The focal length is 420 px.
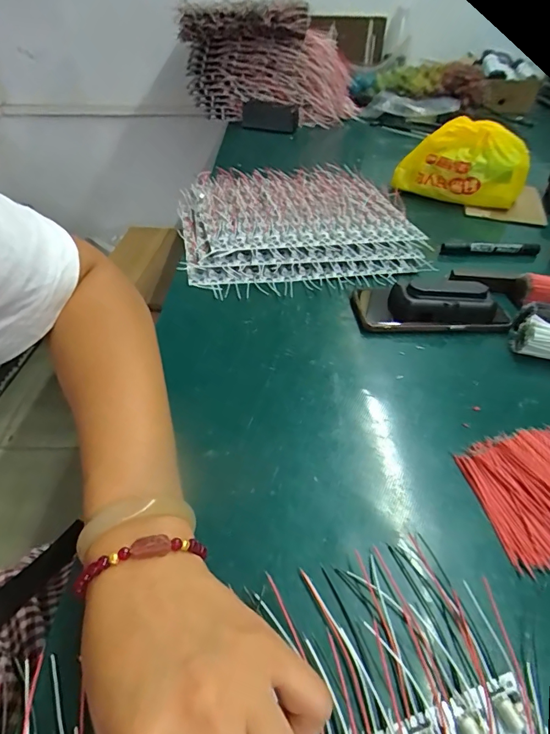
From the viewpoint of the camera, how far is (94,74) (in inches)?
46.35

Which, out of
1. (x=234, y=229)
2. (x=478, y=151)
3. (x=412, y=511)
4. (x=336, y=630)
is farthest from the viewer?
(x=478, y=151)

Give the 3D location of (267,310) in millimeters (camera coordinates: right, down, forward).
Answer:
(-8, -63, 470)

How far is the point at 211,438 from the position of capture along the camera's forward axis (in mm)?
333

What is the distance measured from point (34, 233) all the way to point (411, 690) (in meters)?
0.339

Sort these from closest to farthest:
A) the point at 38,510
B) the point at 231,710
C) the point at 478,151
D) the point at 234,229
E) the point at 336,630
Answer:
the point at 231,710
the point at 336,630
the point at 234,229
the point at 478,151
the point at 38,510

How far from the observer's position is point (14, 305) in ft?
0.868

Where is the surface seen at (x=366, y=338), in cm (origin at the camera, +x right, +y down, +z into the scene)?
(9.5, -3.0, 44.4)

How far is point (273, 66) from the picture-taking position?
3.263 feet

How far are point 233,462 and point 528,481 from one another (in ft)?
0.701

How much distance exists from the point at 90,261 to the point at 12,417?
115.7cm

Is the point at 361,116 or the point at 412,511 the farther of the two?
the point at 361,116

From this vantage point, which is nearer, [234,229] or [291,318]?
[291,318]

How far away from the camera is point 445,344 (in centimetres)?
45.4

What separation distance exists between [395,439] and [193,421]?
164 millimetres

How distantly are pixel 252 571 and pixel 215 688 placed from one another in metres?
0.108

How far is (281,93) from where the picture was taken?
1.007 meters

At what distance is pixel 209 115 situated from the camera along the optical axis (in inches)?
42.96

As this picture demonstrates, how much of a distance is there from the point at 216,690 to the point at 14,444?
4.112 feet

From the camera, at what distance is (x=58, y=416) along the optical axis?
4.197ft

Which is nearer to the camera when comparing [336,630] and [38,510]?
[336,630]

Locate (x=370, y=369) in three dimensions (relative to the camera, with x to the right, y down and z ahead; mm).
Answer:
(92, 2, 404)

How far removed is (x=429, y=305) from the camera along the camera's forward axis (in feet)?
1.460
